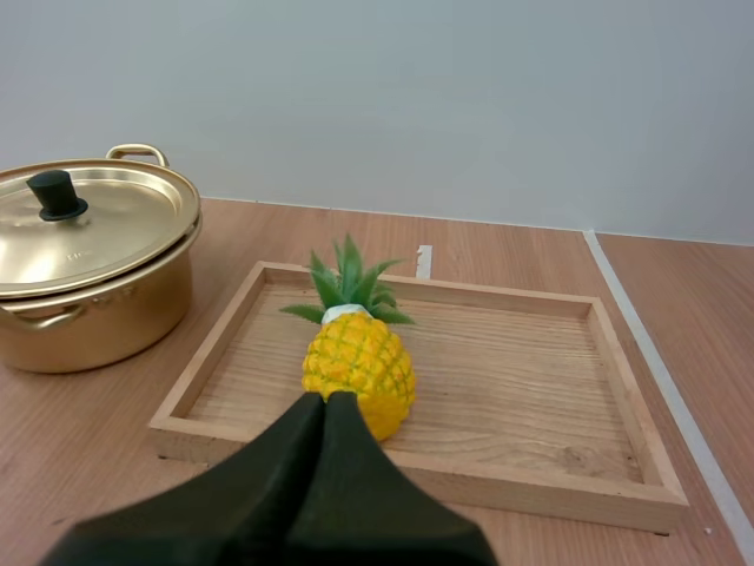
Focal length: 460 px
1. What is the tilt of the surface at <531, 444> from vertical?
89 deg
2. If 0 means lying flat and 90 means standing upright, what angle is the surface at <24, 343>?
78 deg
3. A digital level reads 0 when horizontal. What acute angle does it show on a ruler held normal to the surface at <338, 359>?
65 deg
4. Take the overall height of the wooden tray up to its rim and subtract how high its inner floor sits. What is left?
1.6 cm
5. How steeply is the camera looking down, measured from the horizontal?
35 deg
